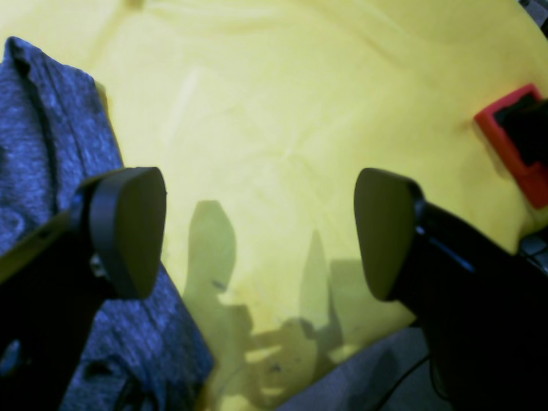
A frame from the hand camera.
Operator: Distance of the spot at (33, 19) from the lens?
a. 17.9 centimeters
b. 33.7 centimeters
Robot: a. 17.9 centimeters
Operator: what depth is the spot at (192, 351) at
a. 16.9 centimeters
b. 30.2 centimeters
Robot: a. 16.9 centimeters
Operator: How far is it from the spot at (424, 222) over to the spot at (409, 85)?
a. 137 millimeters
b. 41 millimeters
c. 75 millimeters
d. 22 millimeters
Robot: a. 137 millimeters
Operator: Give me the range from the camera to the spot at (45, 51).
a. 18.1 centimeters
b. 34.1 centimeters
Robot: a. 18.1 centimeters
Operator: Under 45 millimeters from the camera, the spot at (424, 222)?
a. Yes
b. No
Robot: b. No
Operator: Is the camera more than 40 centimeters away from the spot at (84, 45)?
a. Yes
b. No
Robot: b. No
